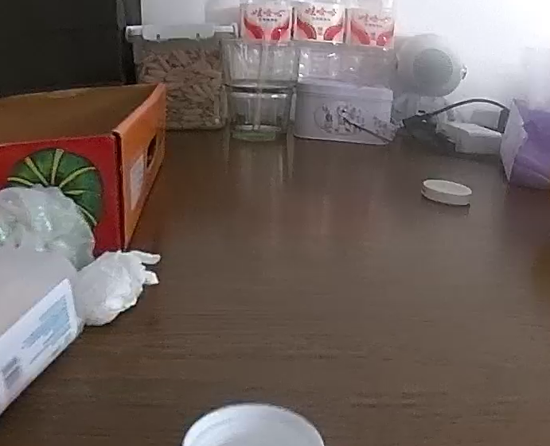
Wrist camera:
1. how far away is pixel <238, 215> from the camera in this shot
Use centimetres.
40.5 centimetres or so.
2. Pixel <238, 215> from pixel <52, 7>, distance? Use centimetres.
The distance is about 40.7 centimetres.
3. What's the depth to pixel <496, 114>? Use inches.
Maybe 29.9 inches.
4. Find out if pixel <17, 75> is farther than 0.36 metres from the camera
yes
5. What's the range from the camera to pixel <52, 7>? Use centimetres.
Depth: 62.7 centimetres.
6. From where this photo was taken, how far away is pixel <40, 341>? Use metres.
The camera is 0.209 metres from pixel <40, 341>.
